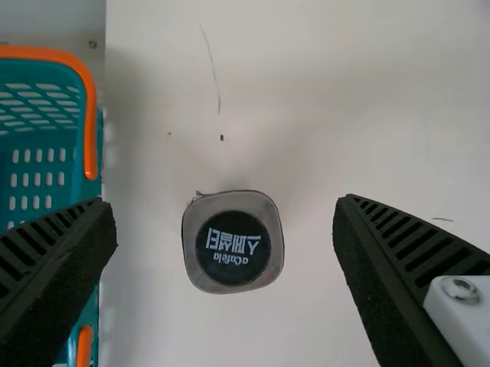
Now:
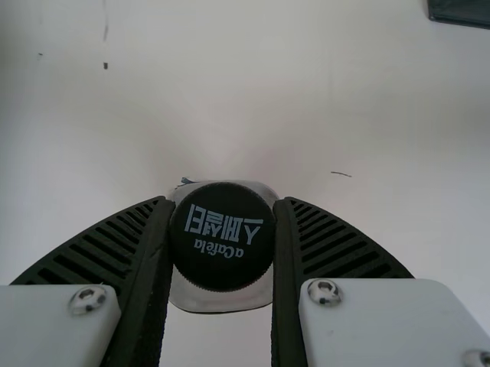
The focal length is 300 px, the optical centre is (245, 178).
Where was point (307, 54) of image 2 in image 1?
[397, 105]
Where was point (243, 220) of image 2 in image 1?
moved
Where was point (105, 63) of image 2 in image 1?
[221, 135]
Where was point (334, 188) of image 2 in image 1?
hidden
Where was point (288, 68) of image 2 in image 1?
[380, 121]
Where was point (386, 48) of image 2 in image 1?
[475, 89]
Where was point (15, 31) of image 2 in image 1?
[145, 116]
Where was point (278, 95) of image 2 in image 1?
[373, 148]
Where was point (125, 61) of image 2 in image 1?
[235, 131]
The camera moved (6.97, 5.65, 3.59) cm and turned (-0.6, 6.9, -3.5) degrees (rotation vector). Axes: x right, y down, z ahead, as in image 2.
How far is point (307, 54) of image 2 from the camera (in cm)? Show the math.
Match in image 1: (397, 105)
Lens distortion: small
Corrected for the turn = (397, 105) rotated by (0.6, -6.9, 3.5) degrees = (358, 113)
Disparity in y = 113 - 54 = 59 px
Pixels from centre = 113 - 178 = -65 px
Depth = (focal length * move down - pixels from centre * move ahead) / disparity = (300 * 5.65 - (-65) * 3.59) / 59 = (1695 - (-233.35)) / 59 = 1928.35 / 59 = 32.7 cm
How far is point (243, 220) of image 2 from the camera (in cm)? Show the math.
Match in image 1: it moved, so can't triangulate
Depth by eye: about 10.9 cm
